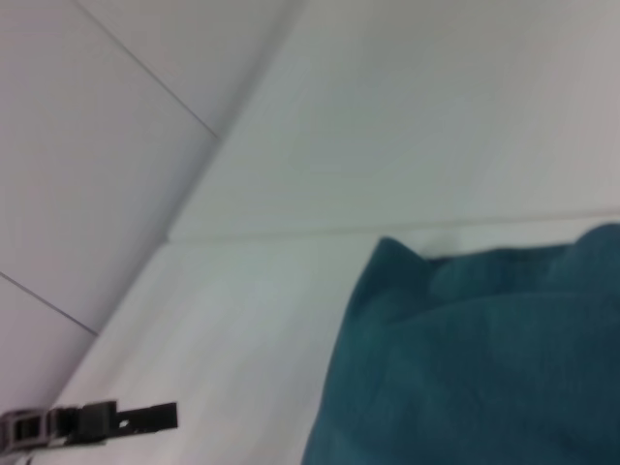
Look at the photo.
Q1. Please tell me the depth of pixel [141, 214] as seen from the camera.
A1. The depth is 975 millimetres.

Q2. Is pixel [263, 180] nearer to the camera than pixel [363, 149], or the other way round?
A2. Pixel [363, 149].

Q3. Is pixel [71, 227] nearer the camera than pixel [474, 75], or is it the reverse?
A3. Pixel [474, 75] is closer to the camera.

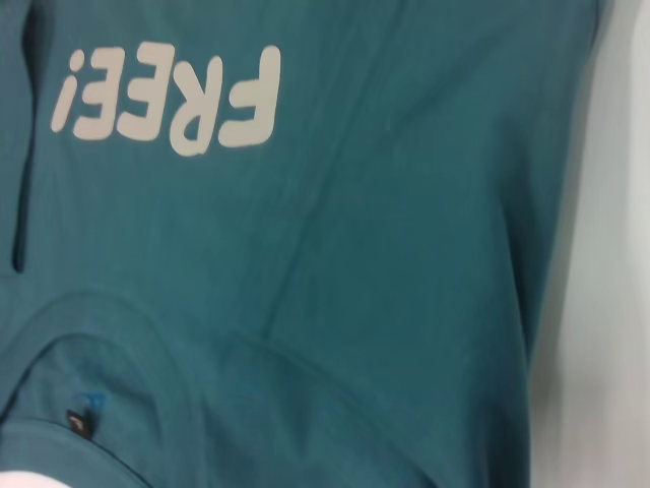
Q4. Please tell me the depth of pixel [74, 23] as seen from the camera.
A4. The depth is 404 millimetres.

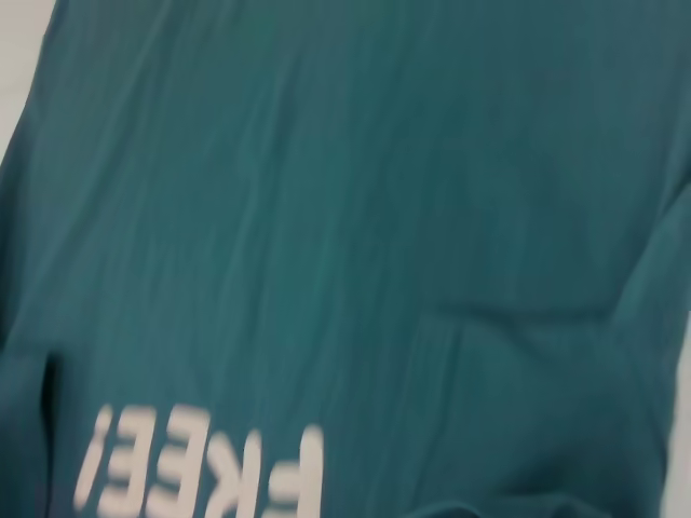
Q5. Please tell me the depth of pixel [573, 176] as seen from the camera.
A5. The depth is 266 millimetres.

